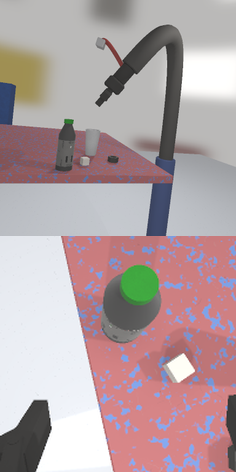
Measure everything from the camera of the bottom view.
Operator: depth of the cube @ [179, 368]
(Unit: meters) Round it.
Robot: 0.38 m
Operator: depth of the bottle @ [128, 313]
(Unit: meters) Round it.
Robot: 0.27 m
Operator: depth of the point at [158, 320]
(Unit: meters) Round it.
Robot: 0.41 m
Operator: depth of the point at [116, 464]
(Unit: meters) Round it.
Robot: 0.39 m
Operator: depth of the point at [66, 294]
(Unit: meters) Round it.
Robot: 1.32 m
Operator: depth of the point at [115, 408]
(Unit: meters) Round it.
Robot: 0.39 m
